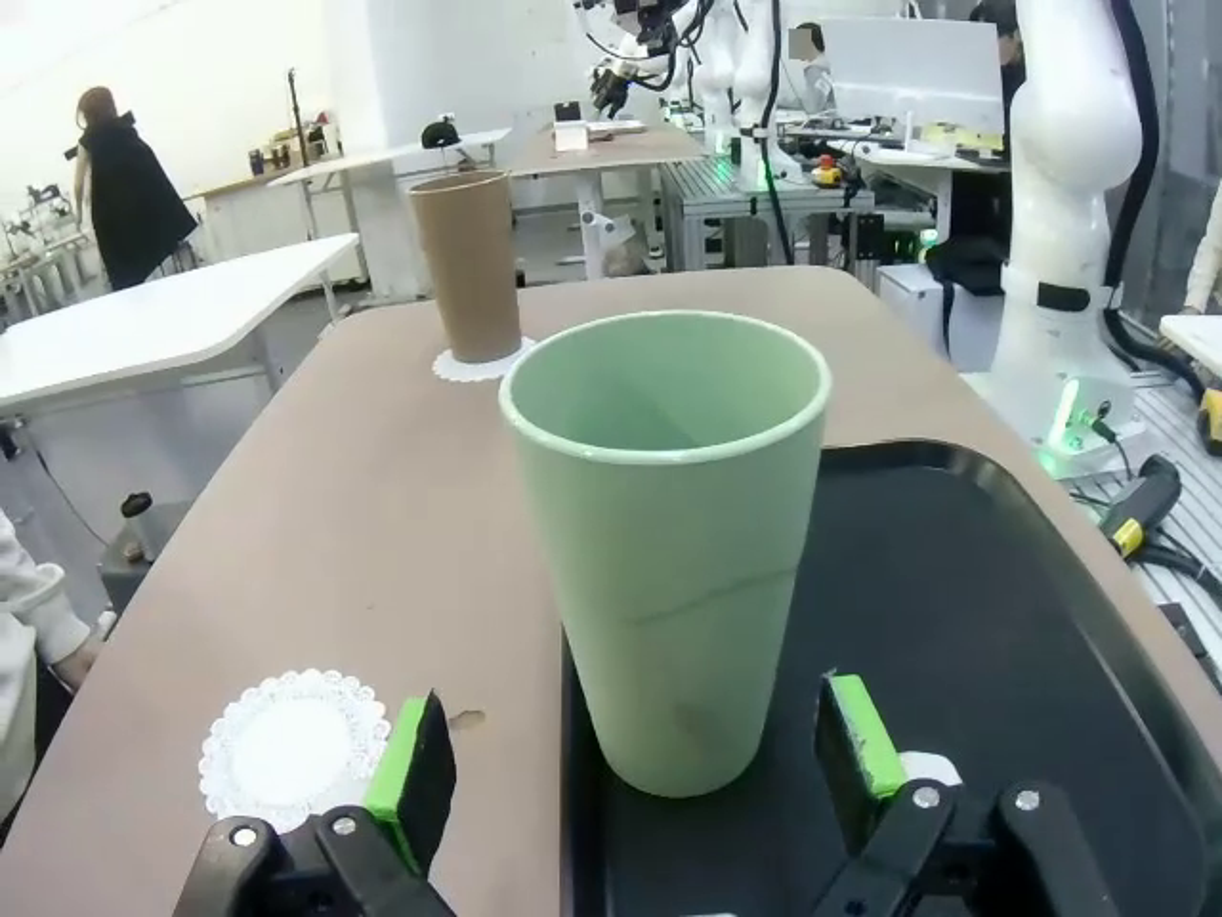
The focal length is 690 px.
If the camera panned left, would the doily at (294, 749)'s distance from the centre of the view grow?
no
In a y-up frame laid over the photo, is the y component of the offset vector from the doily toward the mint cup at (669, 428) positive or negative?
positive
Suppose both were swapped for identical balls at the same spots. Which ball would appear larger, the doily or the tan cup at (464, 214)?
the doily
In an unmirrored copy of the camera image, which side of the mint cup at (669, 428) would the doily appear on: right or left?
left
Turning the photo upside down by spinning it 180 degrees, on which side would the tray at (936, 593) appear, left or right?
left
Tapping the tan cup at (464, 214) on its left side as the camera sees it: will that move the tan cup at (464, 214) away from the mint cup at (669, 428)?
no
